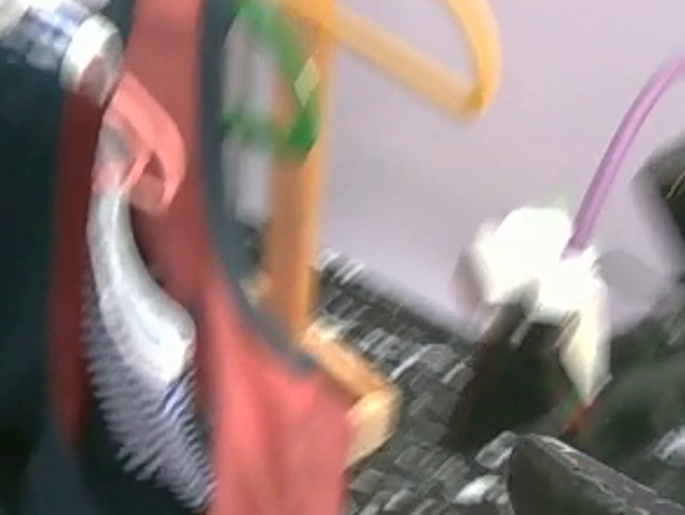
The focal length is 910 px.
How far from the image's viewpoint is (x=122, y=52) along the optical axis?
46.3 cm

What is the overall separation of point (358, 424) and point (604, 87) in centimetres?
34.4

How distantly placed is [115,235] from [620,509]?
1.098 ft

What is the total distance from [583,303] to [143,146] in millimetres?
192

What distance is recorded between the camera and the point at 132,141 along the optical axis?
37.5 centimetres

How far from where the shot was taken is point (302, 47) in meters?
0.659

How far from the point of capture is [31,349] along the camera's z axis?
0.450m

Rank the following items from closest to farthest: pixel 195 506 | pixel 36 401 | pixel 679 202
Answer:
pixel 679 202, pixel 36 401, pixel 195 506

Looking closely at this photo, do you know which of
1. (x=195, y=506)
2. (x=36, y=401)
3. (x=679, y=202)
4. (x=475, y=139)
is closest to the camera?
(x=679, y=202)

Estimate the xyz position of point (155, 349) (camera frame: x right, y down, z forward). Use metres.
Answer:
(-0.090, 0.045, 0.432)

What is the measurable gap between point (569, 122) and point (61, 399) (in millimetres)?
527

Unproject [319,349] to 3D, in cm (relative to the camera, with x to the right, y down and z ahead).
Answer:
(-2.2, 8.2, 80.0)

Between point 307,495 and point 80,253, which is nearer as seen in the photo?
point 80,253

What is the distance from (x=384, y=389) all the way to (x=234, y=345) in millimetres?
296

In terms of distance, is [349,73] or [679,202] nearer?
[679,202]

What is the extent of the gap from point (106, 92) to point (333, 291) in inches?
23.45

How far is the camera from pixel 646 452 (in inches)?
17.12

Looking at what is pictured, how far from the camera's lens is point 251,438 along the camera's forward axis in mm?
518

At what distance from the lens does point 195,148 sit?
44.8 centimetres

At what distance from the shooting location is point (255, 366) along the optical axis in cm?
50.8

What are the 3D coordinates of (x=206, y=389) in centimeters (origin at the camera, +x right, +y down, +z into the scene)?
(-7.6, 7.4, 50.4)

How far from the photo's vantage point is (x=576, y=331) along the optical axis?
0.391m

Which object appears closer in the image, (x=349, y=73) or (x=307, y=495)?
(x=307, y=495)
